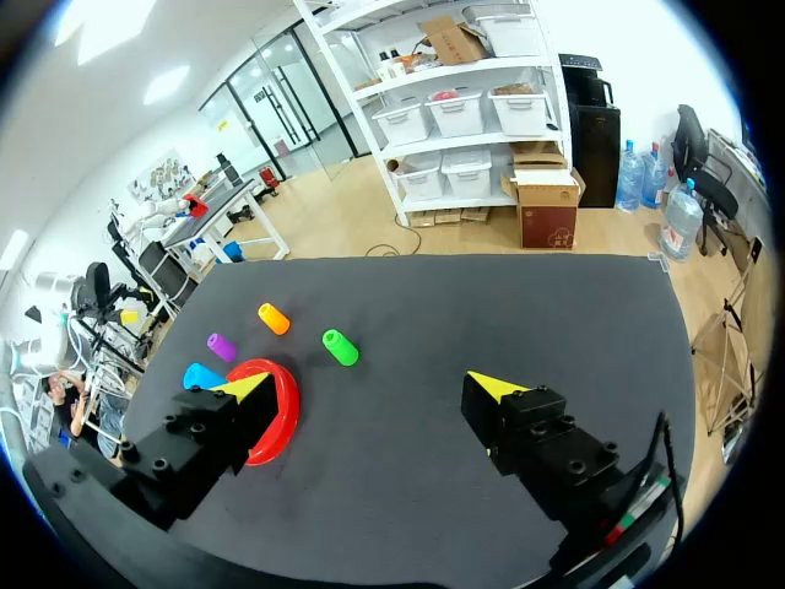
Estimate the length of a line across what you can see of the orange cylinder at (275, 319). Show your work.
Physical size ≈ 6.0 cm
Edges: (260, 306), (286, 330)
Size in the image = √((286 - 260)² + (330 - 306)²) = 35 px
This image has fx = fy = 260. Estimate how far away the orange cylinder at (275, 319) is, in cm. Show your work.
Distance = focal length · physical size / size in the image = 260 · 6.0 / 35 = 44.6 cm
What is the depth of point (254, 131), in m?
3.753
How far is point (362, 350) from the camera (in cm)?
34.7
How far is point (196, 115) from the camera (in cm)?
335.3
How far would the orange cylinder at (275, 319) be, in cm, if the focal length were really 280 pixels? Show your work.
Distance = focal length · physical size / size in the image = 280 · 6.0 / 35 = 48.0 cm
